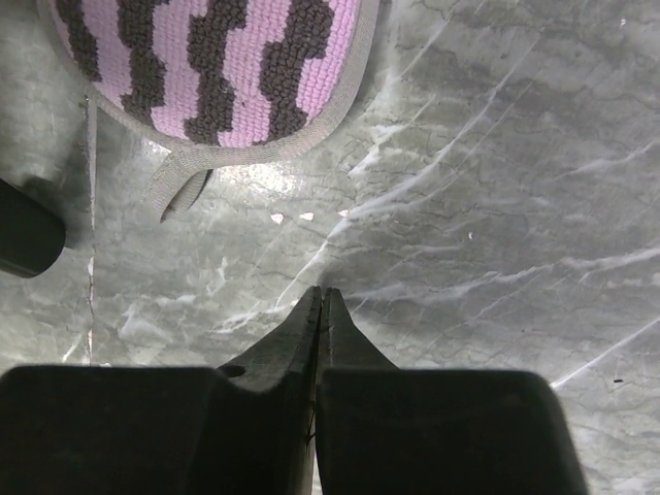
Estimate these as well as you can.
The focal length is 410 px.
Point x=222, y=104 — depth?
Around 107 mm
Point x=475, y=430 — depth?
Around 31 mm
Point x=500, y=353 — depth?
Around 156 mm
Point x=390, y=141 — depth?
Around 126 mm
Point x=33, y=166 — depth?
Around 147 mm
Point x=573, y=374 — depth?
Around 156 mm
